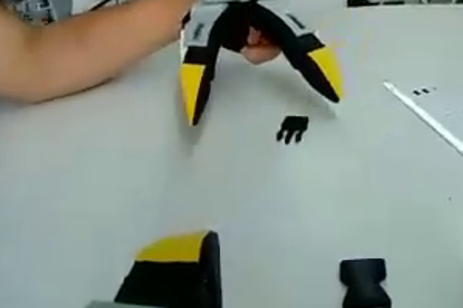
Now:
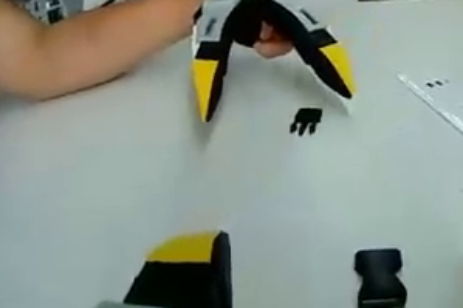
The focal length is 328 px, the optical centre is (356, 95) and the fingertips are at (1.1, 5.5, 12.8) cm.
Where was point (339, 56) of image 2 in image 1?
[328, 61]
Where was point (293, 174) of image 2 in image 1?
[280, 181]
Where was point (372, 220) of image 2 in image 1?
[357, 226]
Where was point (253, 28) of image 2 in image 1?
[240, 33]
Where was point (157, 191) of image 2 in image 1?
[145, 194]
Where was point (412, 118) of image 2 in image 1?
[399, 125]
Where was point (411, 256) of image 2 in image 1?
[396, 264]
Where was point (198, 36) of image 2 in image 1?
[186, 40]
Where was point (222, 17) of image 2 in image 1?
[209, 22]
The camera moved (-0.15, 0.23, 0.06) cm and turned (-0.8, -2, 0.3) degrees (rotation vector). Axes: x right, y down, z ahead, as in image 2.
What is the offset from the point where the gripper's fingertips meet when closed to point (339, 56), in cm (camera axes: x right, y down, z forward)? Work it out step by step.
Same point in image 1: (328, 61)
Lens distortion: small
With the camera's turn undone = (328, 61) rotated by (0.8, 2, -0.3) degrees = (339, 57)
Shift in y = 57 - 56 = 1 px, too small to triangulate
Depth by eye ≈ 26.9 cm
Right of the camera = (x - centre x) * depth / focal length = (339 - 356) * 26.9 / 328 = -1.4 cm
Down from the camera = (y - centre y) * depth / focal length = (56 - 95) * 26.9 / 328 = -3.2 cm
Offset = (right, down, depth) - fingertips = (-1.4, -3.2, 26.9) - (1.1, 5.5, 12.8) = (-2.5, -8.7, 14.1) cm
Is that point where the fingertips would close? no
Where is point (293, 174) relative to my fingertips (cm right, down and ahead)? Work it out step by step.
Same point in image 1: (280, 181)
Lens distortion: small
With the camera's turn undone = (280, 181) rotated by (0.8, 2, -0.3) degrees = (293, 176)
Shift in y = 176 - 174 = 2 px, too small to triangulate
Depth by eye ≈ 19.4 cm
Right of the camera = (x - centre x) * depth / focal length = (293 - 356) * 19.4 / 328 = -3.7 cm
Down from the camera = (y - centre y) * depth / focal length = (174 - 95) * 19.4 / 328 = 4.7 cm
Offset = (right, down, depth) - fingertips = (-3.7, 4.7, 19.4) - (1.1, 5.5, 12.8) = (-4.8, -0.8, 6.6) cm
Is that point where the fingertips would close? no
